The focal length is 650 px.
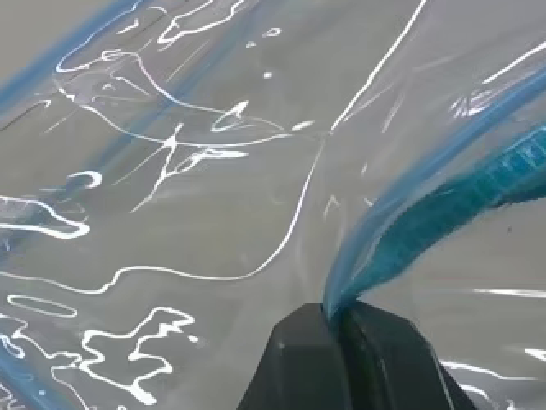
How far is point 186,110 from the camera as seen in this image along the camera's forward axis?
18.4cm

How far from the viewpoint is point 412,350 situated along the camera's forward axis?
0.242 feet

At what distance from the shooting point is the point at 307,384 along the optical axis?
6.8cm

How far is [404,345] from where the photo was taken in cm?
7.5

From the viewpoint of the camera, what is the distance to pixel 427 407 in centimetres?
6.5

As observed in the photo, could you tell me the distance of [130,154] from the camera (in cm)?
17.6

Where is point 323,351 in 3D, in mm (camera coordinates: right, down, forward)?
(6, 17, 74)

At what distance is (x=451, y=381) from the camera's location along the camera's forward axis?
70 millimetres

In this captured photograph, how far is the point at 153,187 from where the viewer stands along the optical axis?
0.168 meters

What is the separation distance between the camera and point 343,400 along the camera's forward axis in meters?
0.065

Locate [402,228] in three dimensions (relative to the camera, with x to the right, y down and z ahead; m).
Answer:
(0.017, 0.003, 0.085)
